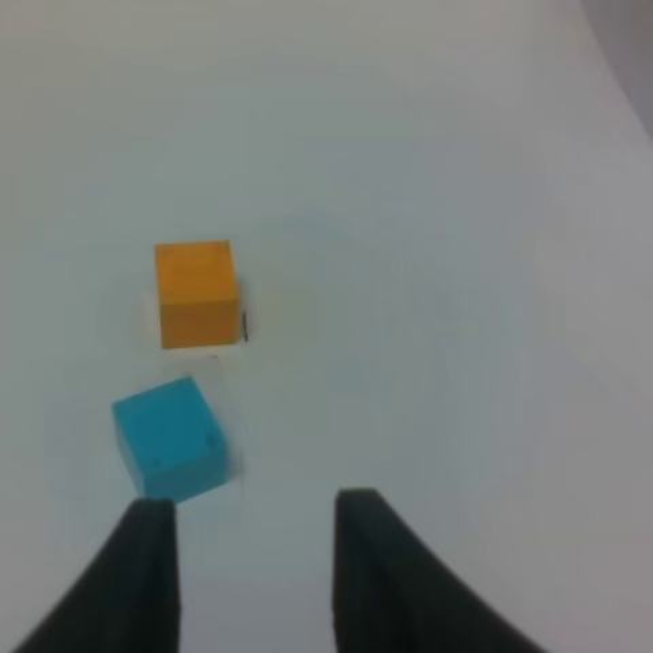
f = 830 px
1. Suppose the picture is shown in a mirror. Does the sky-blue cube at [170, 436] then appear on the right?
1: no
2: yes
2
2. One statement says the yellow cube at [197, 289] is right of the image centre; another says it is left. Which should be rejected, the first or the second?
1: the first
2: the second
1
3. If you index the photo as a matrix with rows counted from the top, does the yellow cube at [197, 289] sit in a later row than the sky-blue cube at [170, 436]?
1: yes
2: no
2
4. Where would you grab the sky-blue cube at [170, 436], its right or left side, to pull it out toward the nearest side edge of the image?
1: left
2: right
1
